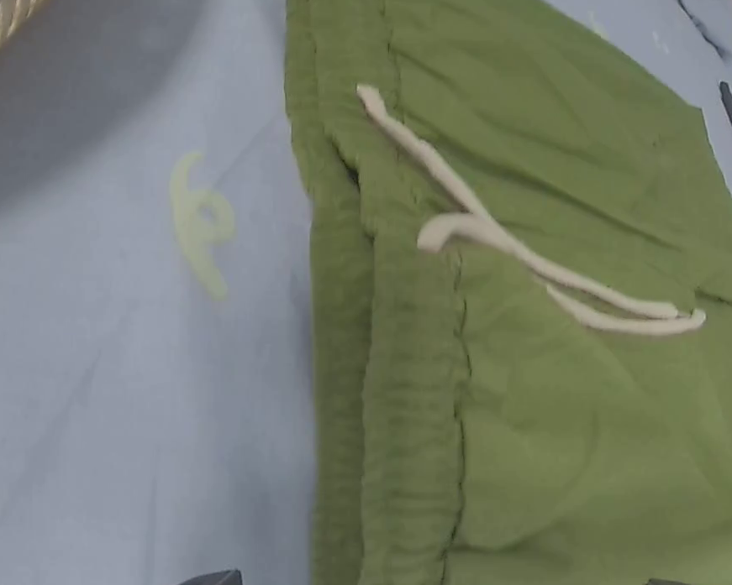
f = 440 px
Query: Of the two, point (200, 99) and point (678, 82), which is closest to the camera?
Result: point (200, 99)
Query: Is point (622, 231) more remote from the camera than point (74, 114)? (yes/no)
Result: yes
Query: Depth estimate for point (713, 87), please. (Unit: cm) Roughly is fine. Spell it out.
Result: fifty-four centimetres
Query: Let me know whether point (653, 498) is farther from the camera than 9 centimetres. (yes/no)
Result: yes
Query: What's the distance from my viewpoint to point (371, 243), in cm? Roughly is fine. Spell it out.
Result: fourteen centimetres
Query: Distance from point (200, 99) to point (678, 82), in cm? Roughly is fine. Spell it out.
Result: fifty-five centimetres
